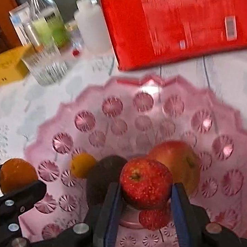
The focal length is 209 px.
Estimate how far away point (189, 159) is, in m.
0.21
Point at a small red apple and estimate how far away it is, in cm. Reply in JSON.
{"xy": [146, 181], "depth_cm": 11.4}
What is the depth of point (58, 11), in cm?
41.6
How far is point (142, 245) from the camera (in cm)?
20.6
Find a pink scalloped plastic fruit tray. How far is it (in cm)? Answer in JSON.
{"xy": [91, 118], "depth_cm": 28.2}
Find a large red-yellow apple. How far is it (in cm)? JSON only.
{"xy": [179, 159], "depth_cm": 20.4}
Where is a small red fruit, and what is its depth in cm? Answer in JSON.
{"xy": [154, 217], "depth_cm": 20.4}
